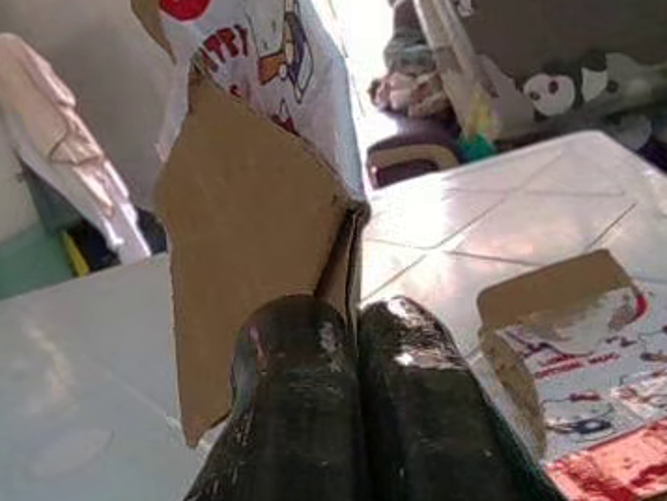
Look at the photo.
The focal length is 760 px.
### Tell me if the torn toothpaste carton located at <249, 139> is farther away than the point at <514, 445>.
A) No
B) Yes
B

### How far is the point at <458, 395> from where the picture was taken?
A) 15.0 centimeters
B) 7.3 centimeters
B

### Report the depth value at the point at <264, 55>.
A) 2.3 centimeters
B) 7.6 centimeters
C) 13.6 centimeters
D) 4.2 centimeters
C

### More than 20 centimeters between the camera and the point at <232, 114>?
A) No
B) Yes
A

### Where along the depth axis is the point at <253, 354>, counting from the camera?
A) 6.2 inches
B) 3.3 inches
B

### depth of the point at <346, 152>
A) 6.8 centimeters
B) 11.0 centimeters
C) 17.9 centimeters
B

